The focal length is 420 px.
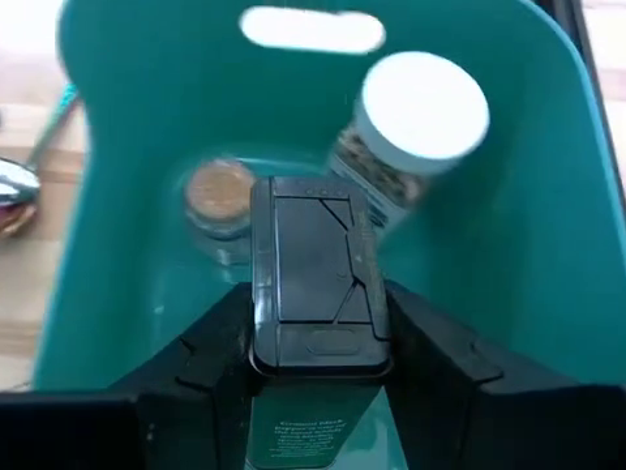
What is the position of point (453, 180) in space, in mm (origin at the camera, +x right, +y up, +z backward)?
(70, 27, -220)

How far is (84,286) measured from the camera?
16.3cm

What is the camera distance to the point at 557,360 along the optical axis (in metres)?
0.151

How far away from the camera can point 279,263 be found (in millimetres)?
91

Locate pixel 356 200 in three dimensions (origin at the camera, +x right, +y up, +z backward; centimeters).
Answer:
(1.0, 0.8, -10.5)

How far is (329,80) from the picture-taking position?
20.1 centimetres

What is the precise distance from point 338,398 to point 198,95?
0.545ft

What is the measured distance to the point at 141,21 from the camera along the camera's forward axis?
159mm

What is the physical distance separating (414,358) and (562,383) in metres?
0.025

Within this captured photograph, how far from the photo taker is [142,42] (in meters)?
0.165

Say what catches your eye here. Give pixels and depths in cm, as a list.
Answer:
- green-labelled container (316,294): 8.9 cm
- white-capped jar (412,120): 15.0 cm
- smaller brown-lidded jar (215,196): 17.8 cm

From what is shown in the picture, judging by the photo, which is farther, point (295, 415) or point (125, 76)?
point (125, 76)

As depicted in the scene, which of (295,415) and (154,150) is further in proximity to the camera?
(154,150)

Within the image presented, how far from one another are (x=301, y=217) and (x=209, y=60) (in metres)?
0.124

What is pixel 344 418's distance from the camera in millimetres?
98

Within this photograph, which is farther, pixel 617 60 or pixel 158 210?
pixel 617 60

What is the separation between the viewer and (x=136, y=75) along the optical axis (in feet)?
0.571

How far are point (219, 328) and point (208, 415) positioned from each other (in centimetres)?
3.0
